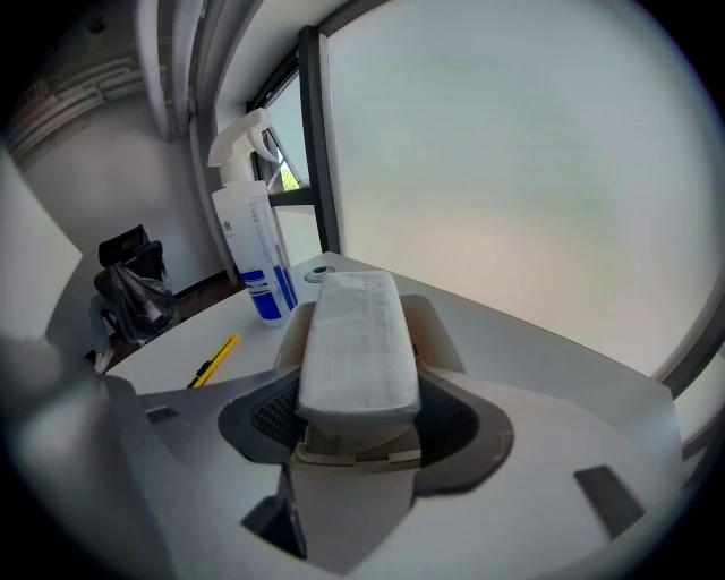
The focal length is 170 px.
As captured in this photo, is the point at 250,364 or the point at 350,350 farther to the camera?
the point at 250,364

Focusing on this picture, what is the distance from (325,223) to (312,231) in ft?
1.052

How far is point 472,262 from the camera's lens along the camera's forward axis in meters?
0.512

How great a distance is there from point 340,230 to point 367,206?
22.6 cm

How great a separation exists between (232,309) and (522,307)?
774 millimetres

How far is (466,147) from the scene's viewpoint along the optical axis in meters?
0.361

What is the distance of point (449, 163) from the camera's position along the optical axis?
0.418 metres

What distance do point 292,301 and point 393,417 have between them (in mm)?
206

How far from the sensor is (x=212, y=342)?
0.201 meters

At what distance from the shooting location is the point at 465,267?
541 mm

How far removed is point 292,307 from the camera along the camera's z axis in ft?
0.759

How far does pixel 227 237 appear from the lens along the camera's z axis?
15.3 cm

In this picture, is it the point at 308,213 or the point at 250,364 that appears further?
the point at 308,213

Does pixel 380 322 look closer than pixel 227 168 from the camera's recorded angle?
Yes

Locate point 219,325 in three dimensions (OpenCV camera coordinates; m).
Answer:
(-0.238, 0.064, 0.231)

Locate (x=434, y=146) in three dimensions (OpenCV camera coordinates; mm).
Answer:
(217, -428, 417)

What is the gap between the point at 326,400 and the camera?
0.211ft

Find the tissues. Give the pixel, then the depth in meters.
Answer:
[352, 340], 0.085 meters
